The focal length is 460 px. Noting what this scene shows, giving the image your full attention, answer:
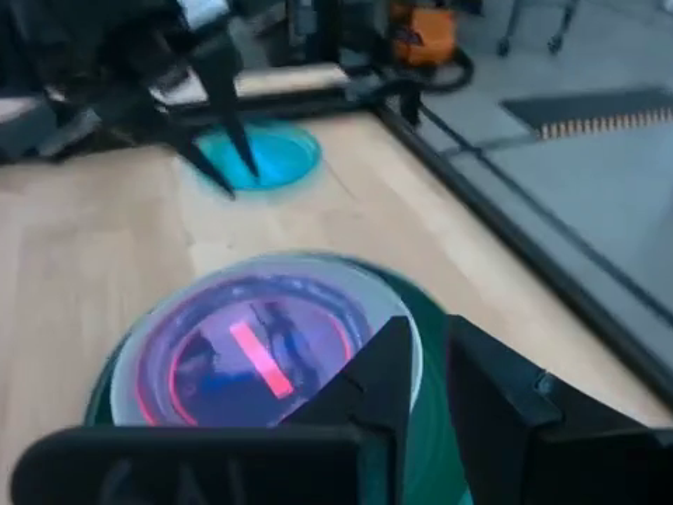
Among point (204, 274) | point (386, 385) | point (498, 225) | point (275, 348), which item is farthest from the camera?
point (498, 225)

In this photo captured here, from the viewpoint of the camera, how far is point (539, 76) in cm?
328.9

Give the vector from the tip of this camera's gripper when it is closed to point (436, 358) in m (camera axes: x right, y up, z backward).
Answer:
(0.050, -0.056, -0.211)

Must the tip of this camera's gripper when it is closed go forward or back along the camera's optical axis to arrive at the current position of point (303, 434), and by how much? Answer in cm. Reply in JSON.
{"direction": "back", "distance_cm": 7.2}

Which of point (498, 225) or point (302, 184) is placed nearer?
point (498, 225)

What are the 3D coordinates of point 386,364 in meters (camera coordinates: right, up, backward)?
(0.009, -0.019, -0.077)

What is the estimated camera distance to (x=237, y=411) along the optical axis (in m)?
0.293

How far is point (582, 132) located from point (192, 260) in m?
2.839

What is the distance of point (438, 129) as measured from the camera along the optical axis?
259.2 centimetres

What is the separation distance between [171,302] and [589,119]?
311.2cm

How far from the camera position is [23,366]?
35.5 cm

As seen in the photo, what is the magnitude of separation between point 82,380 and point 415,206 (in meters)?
0.355

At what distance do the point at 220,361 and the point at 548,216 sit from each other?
1984 mm

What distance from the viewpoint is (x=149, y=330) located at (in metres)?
0.327

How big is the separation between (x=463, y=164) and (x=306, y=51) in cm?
132.9

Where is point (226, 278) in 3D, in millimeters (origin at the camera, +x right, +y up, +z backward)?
(-86, -21, -371)

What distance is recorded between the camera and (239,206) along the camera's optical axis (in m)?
0.507

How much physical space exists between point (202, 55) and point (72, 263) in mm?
267

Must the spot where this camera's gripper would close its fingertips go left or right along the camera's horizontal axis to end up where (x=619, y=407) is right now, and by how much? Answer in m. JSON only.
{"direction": "right", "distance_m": 0.196}

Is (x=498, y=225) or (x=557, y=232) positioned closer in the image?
(x=498, y=225)

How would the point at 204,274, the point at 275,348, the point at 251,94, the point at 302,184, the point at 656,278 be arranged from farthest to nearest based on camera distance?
the point at 656,278
the point at 251,94
the point at 302,184
the point at 204,274
the point at 275,348

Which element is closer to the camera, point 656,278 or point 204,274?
point 204,274

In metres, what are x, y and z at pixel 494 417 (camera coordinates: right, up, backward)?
(0.025, -0.026, -0.070)

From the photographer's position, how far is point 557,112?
282.2cm

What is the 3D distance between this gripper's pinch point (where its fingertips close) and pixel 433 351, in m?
0.226

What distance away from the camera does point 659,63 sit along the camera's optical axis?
3.593 m

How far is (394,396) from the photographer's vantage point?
66 millimetres
